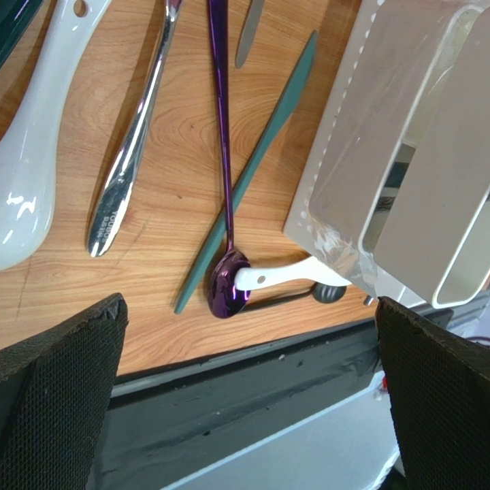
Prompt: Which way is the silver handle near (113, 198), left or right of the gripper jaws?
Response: left

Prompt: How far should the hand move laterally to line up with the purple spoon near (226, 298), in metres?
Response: left by 0.018m

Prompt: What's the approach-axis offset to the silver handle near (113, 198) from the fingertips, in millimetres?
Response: 78mm

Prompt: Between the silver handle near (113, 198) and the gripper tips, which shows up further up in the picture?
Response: the silver handle near (113, 198)

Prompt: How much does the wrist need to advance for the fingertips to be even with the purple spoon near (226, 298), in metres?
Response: 0.089m

